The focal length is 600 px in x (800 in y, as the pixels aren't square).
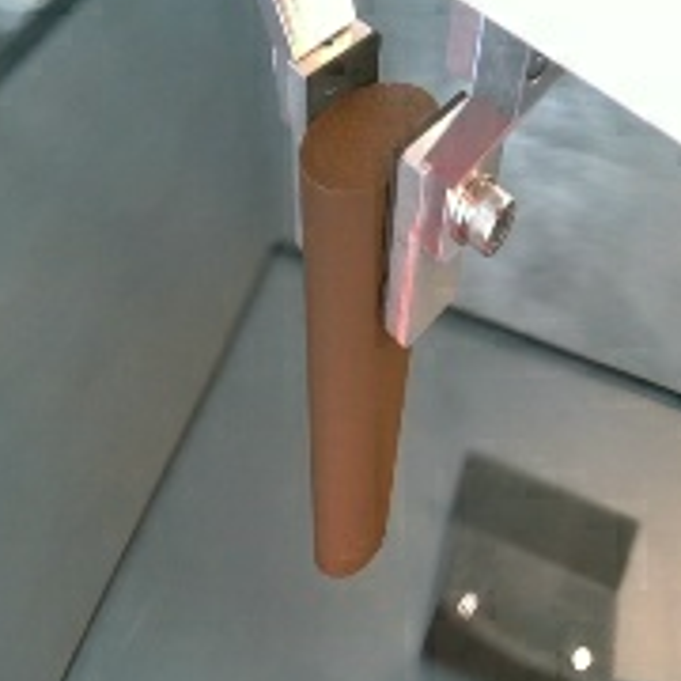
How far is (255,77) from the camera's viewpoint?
553mm

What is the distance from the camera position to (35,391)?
375mm

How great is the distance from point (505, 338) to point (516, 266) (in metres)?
0.047

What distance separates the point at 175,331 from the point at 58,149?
0.125 m

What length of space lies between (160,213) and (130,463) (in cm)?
14.7

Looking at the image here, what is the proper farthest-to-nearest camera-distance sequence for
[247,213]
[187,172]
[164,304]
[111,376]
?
1. [247,213]
2. [187,172]
3. [164,304]
4. [111,376]

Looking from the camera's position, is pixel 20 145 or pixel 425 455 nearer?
pixel 20 145

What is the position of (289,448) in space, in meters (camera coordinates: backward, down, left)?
(-0.456, 0.063, 0.039)

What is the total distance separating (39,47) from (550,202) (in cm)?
39.6

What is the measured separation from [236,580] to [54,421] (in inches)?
5.67

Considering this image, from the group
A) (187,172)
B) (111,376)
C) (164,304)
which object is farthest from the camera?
(187,172)

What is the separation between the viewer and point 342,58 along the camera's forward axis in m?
0.132

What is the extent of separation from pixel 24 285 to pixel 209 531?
175 millimetres

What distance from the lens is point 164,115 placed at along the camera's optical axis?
0.476 m

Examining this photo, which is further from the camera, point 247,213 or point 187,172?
point 247,213

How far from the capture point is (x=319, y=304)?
0.478 feet

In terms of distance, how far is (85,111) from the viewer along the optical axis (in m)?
0.426

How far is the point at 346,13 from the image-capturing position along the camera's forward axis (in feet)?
0.436

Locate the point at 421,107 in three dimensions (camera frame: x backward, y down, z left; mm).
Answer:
(-134, -39, -18)

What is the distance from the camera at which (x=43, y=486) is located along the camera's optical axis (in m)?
0.370

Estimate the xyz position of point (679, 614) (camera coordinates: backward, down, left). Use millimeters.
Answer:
(-400, 142, -233)

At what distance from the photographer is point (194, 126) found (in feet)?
1.632

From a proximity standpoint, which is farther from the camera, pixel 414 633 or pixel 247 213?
pixel 247 213
